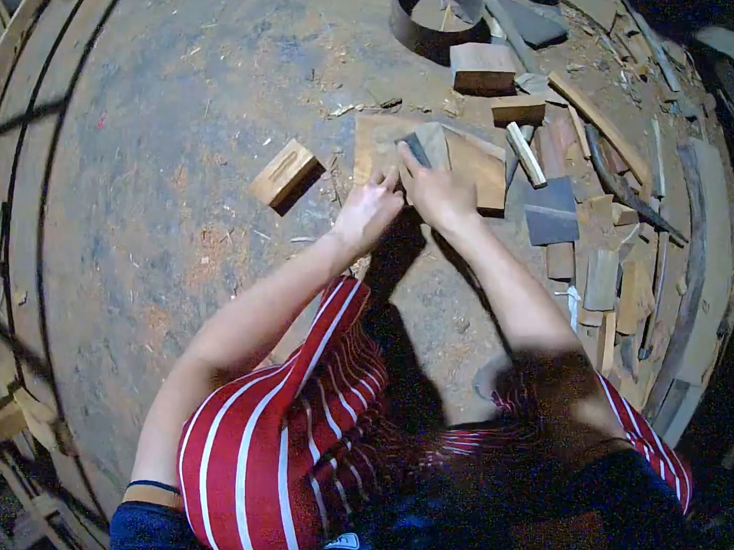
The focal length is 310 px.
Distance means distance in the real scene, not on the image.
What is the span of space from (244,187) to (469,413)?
0.609 m

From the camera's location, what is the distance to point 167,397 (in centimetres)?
21.4

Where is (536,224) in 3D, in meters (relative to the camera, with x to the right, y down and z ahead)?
(0.309, -0.091, 0.509)

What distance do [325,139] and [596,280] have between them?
23.75 inches

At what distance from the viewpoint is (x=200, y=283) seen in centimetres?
54.7

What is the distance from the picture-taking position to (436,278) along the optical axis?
0.544 m

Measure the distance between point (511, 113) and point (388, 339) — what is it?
46.5cm

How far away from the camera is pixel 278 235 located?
0.535 meters

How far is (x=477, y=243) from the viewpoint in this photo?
13.05 inches

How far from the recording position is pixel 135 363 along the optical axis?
570mm

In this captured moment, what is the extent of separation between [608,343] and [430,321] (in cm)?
41.1

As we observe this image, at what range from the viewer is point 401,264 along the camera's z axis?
0.539 meters

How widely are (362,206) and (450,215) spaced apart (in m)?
0.106

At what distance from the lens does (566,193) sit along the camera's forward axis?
47.1 cm

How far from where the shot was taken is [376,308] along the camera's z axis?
20.75 inches

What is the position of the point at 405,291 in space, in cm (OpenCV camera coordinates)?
(6.7, 2.9, 54.3)

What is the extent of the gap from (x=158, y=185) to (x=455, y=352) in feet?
2.218

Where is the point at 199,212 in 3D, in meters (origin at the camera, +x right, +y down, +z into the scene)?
(-0.320, -0.117, 0.529)
